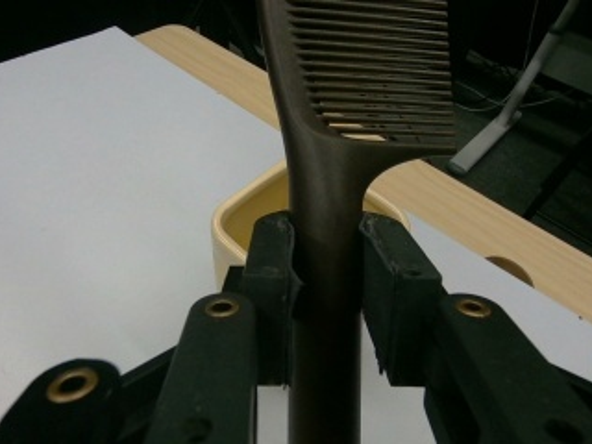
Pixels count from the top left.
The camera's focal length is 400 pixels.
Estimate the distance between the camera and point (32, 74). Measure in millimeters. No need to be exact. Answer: 436 mm.
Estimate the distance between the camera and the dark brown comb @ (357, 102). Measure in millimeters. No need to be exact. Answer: 86 mm.
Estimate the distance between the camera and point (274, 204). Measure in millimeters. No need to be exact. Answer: 233 mm.
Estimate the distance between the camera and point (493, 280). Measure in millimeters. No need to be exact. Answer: 319 mm.
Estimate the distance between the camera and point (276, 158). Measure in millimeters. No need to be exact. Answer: 389 mm.
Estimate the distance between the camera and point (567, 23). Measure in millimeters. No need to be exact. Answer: 1206 mm.
